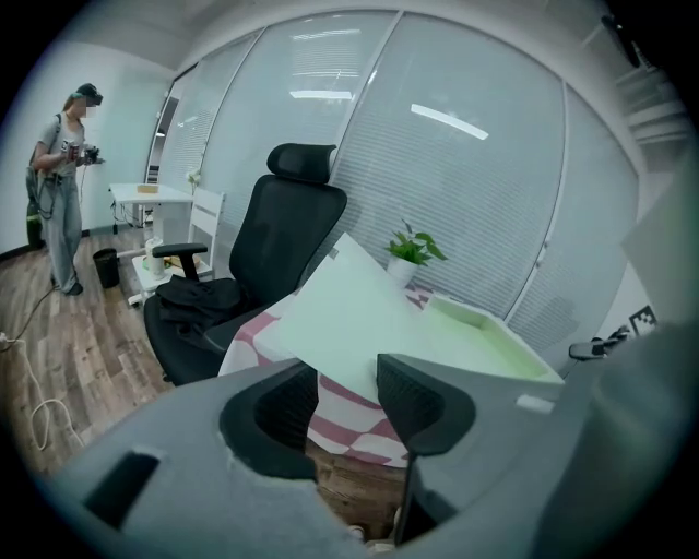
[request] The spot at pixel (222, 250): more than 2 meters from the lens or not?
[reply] no
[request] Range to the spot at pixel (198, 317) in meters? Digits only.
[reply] 0.462
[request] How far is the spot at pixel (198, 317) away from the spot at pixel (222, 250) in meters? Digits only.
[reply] 0.665
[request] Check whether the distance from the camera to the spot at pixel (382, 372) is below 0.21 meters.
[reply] yes
